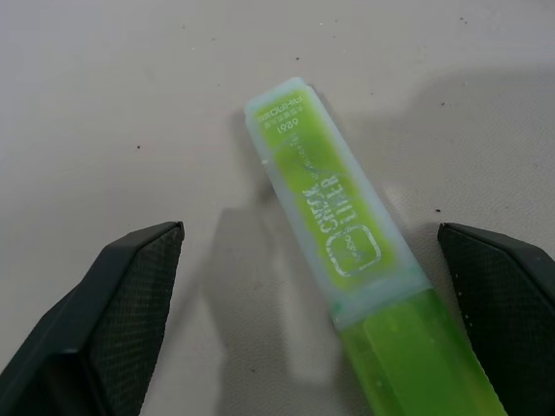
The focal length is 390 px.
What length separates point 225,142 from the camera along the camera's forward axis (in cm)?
13.2

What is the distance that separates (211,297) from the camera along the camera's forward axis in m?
0.11

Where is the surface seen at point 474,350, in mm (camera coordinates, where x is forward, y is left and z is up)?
(80, -42, -30)

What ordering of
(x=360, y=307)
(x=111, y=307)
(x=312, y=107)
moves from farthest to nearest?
(x=312, y=107)
(x=360, y=307)
(x=111, y=307)

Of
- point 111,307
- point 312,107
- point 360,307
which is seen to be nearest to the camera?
point 111,307

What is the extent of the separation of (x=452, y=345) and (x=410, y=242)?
0.096 ft

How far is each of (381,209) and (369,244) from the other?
0.01 m

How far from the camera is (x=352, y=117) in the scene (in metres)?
0.12

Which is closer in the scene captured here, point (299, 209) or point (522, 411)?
point (522, 411)

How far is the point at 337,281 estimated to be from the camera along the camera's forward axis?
9.1 cm

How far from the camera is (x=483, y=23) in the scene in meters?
0.12

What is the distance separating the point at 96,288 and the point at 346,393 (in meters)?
0.06

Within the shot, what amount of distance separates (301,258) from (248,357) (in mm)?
29

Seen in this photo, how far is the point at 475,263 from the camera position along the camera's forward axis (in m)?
0.08

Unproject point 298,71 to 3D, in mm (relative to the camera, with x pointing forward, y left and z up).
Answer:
(135, -8, 48)

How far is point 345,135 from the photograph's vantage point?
12.0 cm

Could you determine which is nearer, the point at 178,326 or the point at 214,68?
the point at 178,326

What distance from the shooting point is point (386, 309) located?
85mm

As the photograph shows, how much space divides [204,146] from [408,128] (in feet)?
0.22

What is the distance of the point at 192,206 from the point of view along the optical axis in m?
0.12

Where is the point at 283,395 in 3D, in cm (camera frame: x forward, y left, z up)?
(9.3, -0.1, -4.5)
